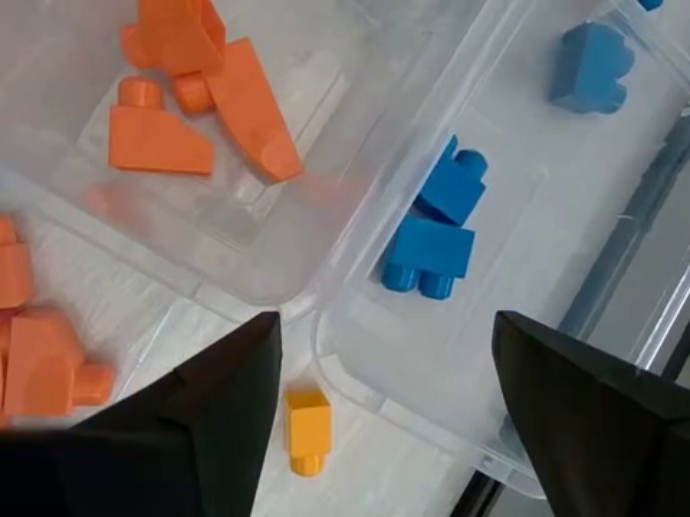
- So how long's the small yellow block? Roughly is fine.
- 7 cm
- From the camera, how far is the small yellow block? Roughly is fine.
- 35 cm
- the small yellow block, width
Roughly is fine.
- 3 cm
